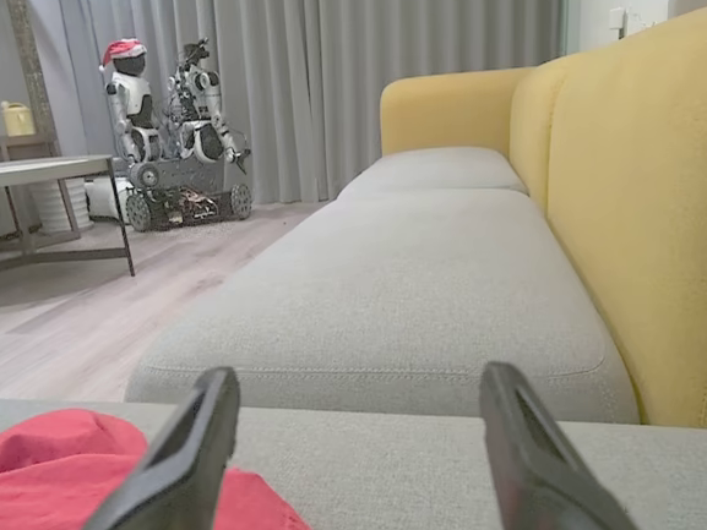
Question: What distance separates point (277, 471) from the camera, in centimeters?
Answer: 36.3 cm

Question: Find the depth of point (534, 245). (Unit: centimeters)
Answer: 100.1 cm

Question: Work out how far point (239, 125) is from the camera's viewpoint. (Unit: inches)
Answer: 153.2 in

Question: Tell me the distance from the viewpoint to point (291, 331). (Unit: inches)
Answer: 26.8 in

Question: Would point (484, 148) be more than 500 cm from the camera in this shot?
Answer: no

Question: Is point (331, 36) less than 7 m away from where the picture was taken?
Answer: yes

